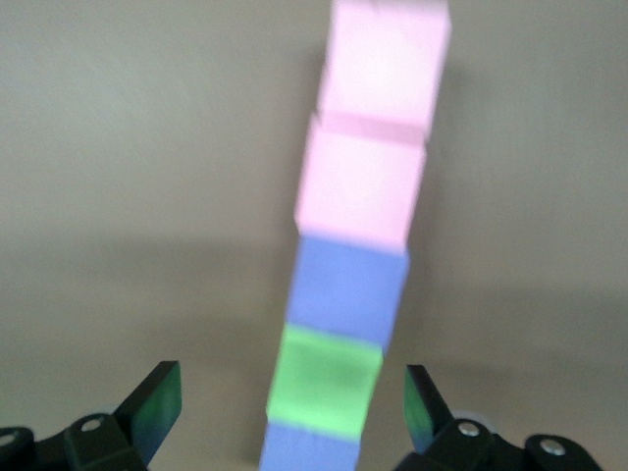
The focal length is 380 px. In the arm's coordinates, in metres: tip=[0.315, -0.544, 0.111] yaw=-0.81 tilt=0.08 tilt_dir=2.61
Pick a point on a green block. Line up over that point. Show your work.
Green block: pixel (326, 373)
Where the gripper would land: (306, 336)
Error right in the image ≈ 0.011 m
Error up in the image ≈ -0.023 m
Image right, in the arm's axes = (cos(yaw), sin(yaw)) = (cos(-0.81), sin(-0.81)) = (0.689, -0.724)
Image up, in the arm's axes = (-sin(yaw), cos(yaw)) = (0.724, 0.689)
Move = error right × image right + error up × image up = 0.011 × (0.689, -0.724) + (-0.023) × (0.724, 0.689) = (-0.009, -0.024) m
New position = tip + move = (0.315, -0.544) + (-0.009, -0.024) = (0.306, -0.568) m
Length of the move = √((-0.009)² + (-0.024)²) = 0.026 m
Already lined up (within 0.02 m)? 0.026 ≥ 0.02, so no
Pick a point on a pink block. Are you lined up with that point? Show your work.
Pink block: pixel (360, 182)
Where the gripper would land: (306, 336)
Error right in the image ≈ 0.032 m
Error up in the image ≈ 0.087 m
Image right, in the arm's axes = (cos(yaw), sin(yaw)) = (cos(-0.81), sin(-0.81)) = (0.689, -0.724)
Image up, in the arm's axes = (-sin(yaw), cos(yaw)) = (0.724, 0.689)
Move = error right × image right + error up × image up = 0.032 × (0.689, -0.724) + 0.087 × (0.724, 0.689) = (0.085, 0.037) m
New position = tip + move = (0.315, -0.544) + (0.085, 0.037) = (0.400, -0.507) m
Length of the move = √(0.085² + 0.037²) = 0.093 m
Lined up (within 0.02 m)? 0.093 ≥ 0.02, so no
